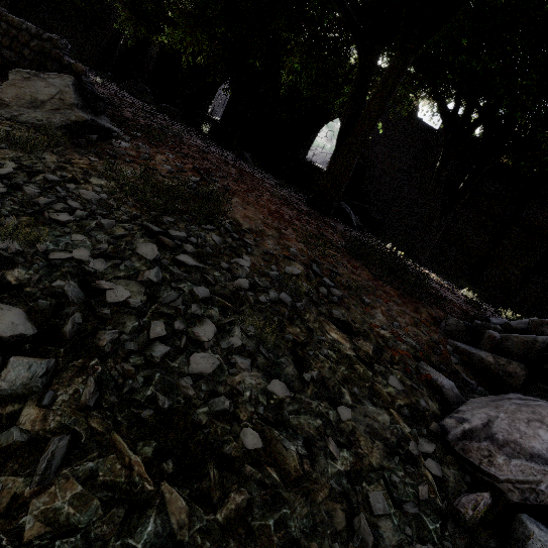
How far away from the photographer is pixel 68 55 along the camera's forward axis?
15.7 ft

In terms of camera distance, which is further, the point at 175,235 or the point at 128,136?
the point at 128,136

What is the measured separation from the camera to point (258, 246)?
3727mm

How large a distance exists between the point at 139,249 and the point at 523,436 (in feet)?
10.4

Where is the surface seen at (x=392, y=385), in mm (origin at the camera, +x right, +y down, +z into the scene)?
(955, 898, 2712)

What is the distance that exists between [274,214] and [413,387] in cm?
283

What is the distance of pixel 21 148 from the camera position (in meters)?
3.29

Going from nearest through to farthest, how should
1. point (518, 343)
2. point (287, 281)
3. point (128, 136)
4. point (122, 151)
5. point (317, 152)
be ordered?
point (287, 281) < point (518, 343) < point (122, 151) < point (128, 136) < point (317, 152)

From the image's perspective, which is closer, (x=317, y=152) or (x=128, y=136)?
(x=128, y=136)

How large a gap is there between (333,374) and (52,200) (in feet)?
9.08

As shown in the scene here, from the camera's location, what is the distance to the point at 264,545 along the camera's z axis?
1.44 meters

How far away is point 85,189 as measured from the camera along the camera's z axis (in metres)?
3.16

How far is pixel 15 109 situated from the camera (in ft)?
12.8

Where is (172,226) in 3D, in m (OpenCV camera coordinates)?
(-1.06, -0.49, 3.27)

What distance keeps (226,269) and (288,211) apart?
8.00 ft

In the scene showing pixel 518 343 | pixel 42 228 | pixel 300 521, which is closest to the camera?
pixel 300 521

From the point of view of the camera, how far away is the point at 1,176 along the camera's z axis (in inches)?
108

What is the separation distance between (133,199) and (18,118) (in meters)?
2.07

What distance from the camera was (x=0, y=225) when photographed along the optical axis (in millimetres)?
2184

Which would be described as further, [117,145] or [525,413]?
[117,145]

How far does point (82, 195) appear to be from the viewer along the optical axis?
300 centimetres

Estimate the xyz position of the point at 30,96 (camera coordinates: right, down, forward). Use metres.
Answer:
(-3.21, -2.34, 4.04)

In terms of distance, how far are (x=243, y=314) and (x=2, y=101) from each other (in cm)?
429
